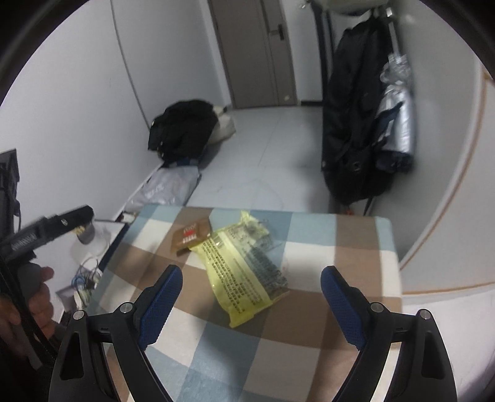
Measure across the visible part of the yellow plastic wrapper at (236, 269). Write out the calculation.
True span: about 7.4 cm
Edge pixels: (210, 283), (266, 255)
Span in the image = sqrt((266 - 210)^2 + (283 - 255)^2) = 63 px
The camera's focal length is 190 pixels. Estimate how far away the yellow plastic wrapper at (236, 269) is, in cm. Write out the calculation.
Distance from the camera = focal length * true span / span in the image = 190 * 7.4 / 63 = 22.3 cm
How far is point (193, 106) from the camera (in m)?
1.019
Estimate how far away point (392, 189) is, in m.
0.346
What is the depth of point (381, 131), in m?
0.239
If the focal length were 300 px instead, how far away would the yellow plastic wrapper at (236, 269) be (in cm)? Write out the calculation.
Distance from the camera = focal length * true span / span in the image = 300 * 7.4 / 63 = 35.2 cm
